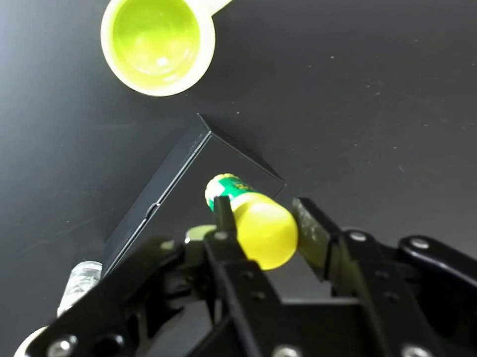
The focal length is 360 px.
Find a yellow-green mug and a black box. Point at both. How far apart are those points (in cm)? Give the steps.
Yellow-green mug: at (157, 31), depth ≈ 35.3 cm
Black box: at (168, 209), depth ≈ 35.9 cm
Difference in the image plane ≈ 17.4 cm
Depth difference = 35.9 − 35.3 = 0.6 cm
Total distance = √(difference in the image plane² + depth difference²) = √(17.4² + 0.6²) = 17.4 cm
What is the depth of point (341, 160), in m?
0.458
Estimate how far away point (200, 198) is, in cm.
36.0
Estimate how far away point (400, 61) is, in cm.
41.9
